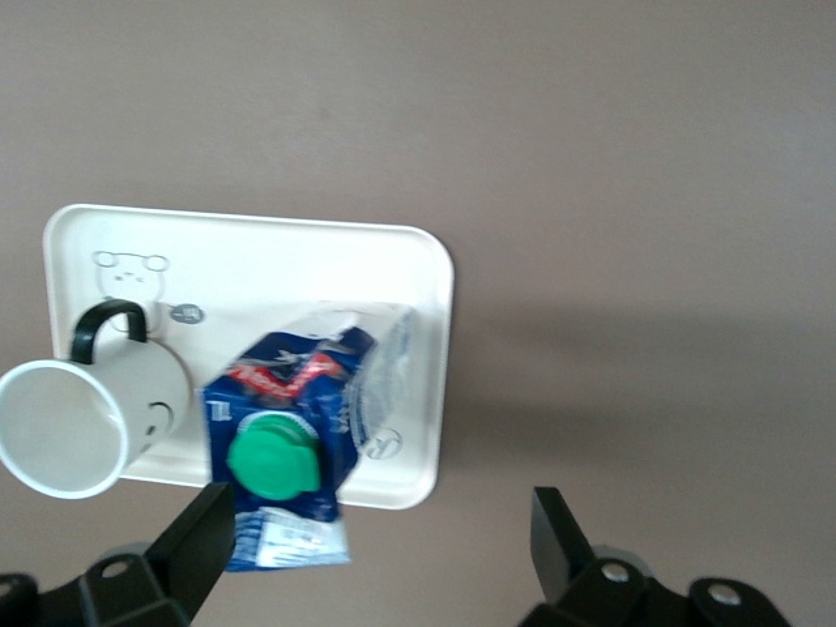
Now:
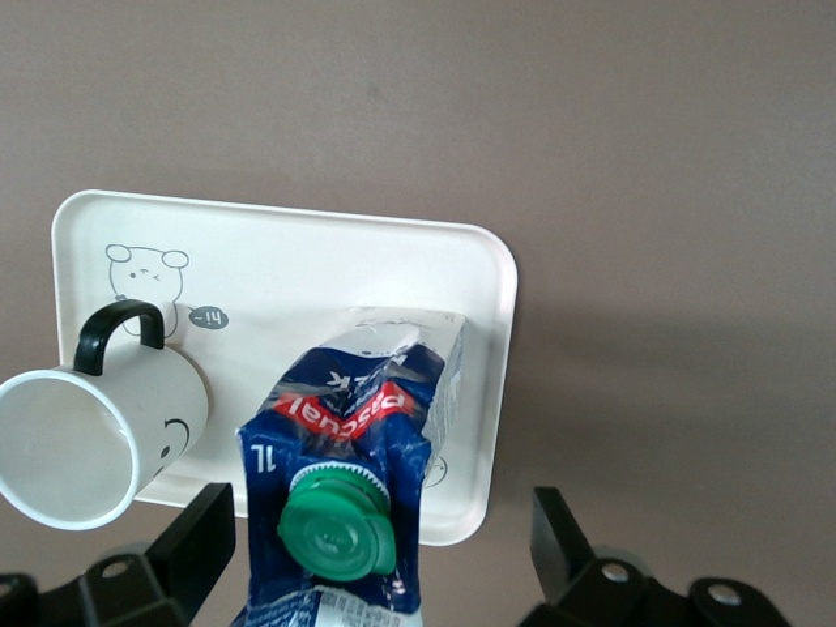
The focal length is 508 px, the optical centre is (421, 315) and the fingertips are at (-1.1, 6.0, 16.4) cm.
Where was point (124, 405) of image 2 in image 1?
[114, 390]
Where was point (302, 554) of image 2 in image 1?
[248, 481]
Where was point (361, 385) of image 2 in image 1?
[305, 360]
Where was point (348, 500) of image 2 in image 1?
[282, 438]
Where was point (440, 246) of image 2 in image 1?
[386, 245]
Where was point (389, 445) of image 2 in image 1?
[312, 397]
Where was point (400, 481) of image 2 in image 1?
[323, 424]
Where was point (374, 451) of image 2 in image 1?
[302, 402]
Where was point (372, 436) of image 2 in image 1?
[303, 392]
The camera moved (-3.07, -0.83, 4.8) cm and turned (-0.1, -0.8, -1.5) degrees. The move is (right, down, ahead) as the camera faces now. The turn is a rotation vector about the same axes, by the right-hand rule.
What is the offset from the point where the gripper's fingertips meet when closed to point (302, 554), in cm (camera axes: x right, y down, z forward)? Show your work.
Match in image 1: (248, 481)
Lens distortion: small
Without the rotation = (248, 481) rotated by (0.1, 0.8, 1.5) degrees = (252, 475)
Shift in y = 475 - 554 = -79 px
Pixels from centre = 475 - 315 = 160 px
Depth = (focal length * move down - pixels from centre * move ahead) / shift = (508 * (-0.83) - 160 * 4.8) / (-79) = (-421.64 - 768) / (-79) = -1189.64 / (-79) = 15.1 cm
Right of the camera = (x - centre x) * depth / focal length = (302 - 421) * 15.1 / 508 = -3.5 cm
Down from the camera = (y - centre y) * depth / focal length = (554 - 315) * 15.1 / 508 = 7.1 cm
From the fingertips = (right, down, depth) - fingertips = (-3.5, 7.1, 15.1) - (-1.1, 6.0, 16.4) = (-2.4, 1.1, -1.3) cm
Would the fingertips close on that exact spot? maybe
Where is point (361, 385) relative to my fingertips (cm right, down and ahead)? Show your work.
Match in image 1: (305, 360)
Lens distortion: small
Without the rotation = (305, 360) rotated by (0.1, 0.8, 1.5) degrees = (311, 356)
Shift in x = 311 - 361 = -50 px
Pixels from centre = 311 - 421 = -110 px
Depth = (focal length * move right - pixels from centre * move ahead) / shift = (508 * (-3.07) - (-110) * 4.8) / (-50) = (-1559.56 - (-528)) / (-50) = -1031.56 / (-50) = 20.6 cm
Right of the camera = (x - centre x) * depth / focal length = (361 - 421) * 20.6 / 508 = -2.4 cm
Down from the camera = (y - centre y) * depth / focal length = (385 - 315) * 20.6 / 508 = 2.8 cm
From the fingertips = (right, down, depth) - fingertips = (-2.4, 2.8, 20.6) - (-1.1, 6.0, 16.4) = (-1.3, -3.2, 4.2) cm
Would the fingertips close on that exact spot? no
